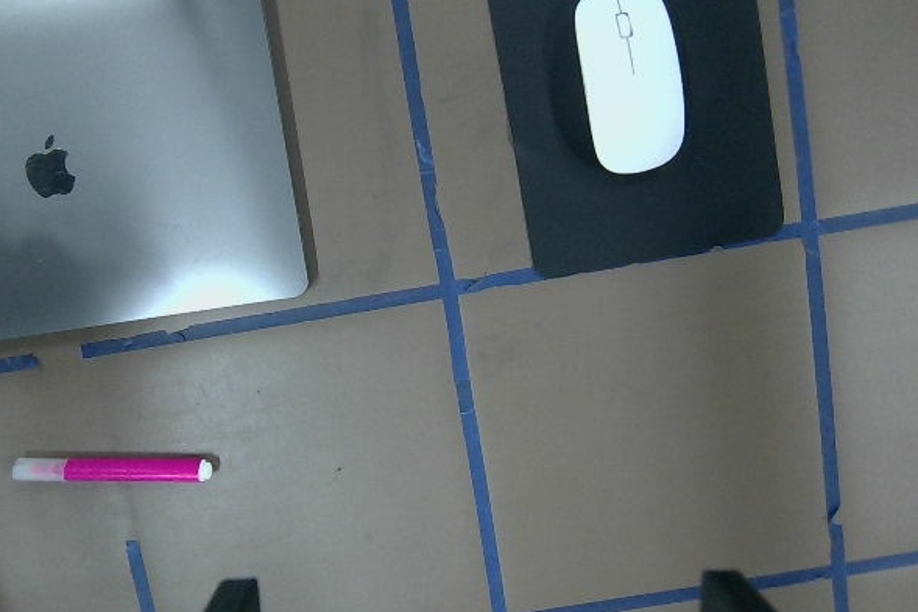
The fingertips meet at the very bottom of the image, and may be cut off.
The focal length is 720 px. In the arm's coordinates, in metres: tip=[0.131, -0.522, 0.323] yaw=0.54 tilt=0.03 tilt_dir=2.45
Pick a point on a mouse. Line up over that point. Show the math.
Mouse: at (625, 38)
Going straight down, the gripper lands at: (449, 381)
Gap right in the picture ≈ 0.109 m
Gap up in the picture ≈ 0.209 m
Picture right, in the arm's axes = (cos(yaw), sin(yaw)) = (cos(0.54), sin(0.54)) = (0.858, 0.514)
Picture up, in the arm's axes = (-sin(yaw), cos(yaw)) = (-0.514, 0.858)
Move = gap right × picture right + gap up × picture up = 0.109 × (0.858, 0.514) + 0.209 × (-0.514, 0.858) = (-0.014, 0.235) m
Target = tip + move = (0.131, -0.522) + (-0.014, 0.235) = (0.117, -0.287) m
Distance to move = √((-0.014)² + 0.235²) = 0.235 m
Already lined up (within 0.02 m)? 0.235 ≥ 0.02, so no
